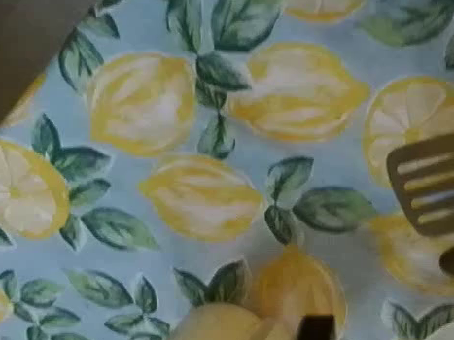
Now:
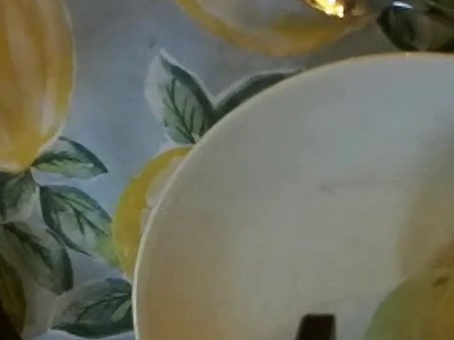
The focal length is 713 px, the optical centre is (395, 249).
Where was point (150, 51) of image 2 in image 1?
[382, 298]
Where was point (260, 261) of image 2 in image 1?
out of view
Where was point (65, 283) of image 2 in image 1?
out of view
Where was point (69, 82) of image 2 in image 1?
[344, 314]
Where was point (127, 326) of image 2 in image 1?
out of view
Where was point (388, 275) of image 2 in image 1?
out of view
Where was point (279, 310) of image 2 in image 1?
out of view
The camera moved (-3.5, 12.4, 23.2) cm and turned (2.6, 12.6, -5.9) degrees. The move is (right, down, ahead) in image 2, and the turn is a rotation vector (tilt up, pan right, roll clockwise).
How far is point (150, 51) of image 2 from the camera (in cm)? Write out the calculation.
Same point in image 1: (382, 298)
Lens distortion: small
Without the rotation = (382, 298) rotated by (-2.6, -12.6, 5.9) degrees = (215, 323)
Shift in y = 323 - 51 = 272 px
Pixels from centre = 323 - 249 = 74 px
Depth = (focal length * move down - pixels from centre * move ahead) / shift = (713 * 12.4 - 74 * 23.2) / 272 = (8841.2 - 1716.8) / 272 = 7124.4 / 272 = 26.2 cm
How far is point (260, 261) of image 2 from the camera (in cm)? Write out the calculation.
Same point in image 1: out of view, so can't triangulate
Estimated depth ≈ 28.8 cm
